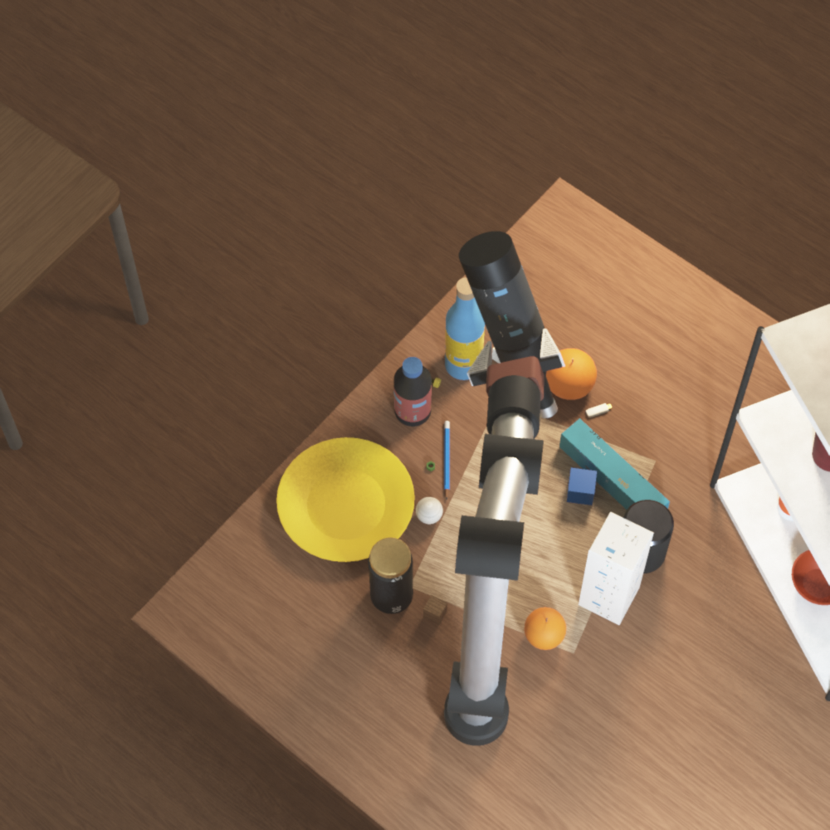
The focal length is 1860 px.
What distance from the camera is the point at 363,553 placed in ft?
9.173

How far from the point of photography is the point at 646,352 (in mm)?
2982

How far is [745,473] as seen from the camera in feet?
9.392

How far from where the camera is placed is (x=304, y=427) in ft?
12.554

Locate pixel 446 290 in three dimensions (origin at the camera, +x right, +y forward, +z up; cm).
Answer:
(6.7, 398.4, 26.7)

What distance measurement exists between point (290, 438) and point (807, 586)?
1356mm

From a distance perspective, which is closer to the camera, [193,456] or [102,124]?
[193,456]

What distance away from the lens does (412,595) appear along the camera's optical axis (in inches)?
109.16

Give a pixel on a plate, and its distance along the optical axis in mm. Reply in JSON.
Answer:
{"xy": [344, 498], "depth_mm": 2856}

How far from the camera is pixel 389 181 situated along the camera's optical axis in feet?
13.513

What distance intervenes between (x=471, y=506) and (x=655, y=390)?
1.173 ft

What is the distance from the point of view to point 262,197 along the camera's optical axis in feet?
13.452

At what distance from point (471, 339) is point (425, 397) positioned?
11.5 cm

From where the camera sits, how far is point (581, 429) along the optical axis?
9.401 ft

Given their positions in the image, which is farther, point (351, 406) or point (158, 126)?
point (158, 126)

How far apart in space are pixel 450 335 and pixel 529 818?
73.7 centimetres

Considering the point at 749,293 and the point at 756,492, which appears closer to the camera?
the point at 756,492

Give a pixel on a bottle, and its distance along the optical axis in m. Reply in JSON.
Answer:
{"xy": [505, 301], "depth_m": 2.526}

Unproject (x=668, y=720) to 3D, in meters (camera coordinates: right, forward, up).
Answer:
(0.366, 2.690, -0.440)
